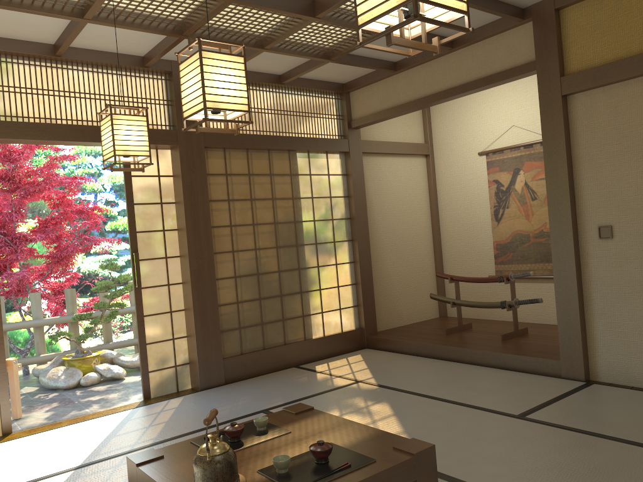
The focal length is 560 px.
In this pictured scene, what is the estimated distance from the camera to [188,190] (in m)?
5.05

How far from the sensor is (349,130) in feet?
20.6

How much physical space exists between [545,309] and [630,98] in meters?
2.76

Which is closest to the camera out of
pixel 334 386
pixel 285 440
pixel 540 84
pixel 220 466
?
pixel 220 466

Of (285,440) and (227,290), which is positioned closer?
(285,440)

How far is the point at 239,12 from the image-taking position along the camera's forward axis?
3.99 meters

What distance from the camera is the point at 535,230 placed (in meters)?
6.10

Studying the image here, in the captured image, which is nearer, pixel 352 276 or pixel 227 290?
pixel 227 290

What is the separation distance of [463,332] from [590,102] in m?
2.75

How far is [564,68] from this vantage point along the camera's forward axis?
434 cm

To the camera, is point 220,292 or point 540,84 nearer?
point 540,84

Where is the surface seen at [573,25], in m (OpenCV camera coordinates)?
(1.93, -1.65, 4.26)

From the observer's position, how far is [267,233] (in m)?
5.66

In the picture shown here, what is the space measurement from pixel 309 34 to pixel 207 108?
253 centimetres

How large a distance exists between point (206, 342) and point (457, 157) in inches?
150

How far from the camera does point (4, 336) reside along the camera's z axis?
257 inches

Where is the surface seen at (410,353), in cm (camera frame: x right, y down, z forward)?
(92, 117, 578)

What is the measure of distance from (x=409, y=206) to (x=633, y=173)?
315 cm

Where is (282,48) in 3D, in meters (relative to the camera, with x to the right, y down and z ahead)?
(-0.33, -1.65, 4.79)

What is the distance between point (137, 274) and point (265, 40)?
7.49 feet

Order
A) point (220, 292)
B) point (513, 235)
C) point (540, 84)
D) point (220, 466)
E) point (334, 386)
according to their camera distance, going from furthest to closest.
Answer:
point (513, 235) → point (220, 292) → point (334, 386) → point (540, 84) → point (220, 466)

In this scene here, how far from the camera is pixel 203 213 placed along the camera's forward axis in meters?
5.13

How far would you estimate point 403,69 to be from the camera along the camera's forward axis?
5590 mm
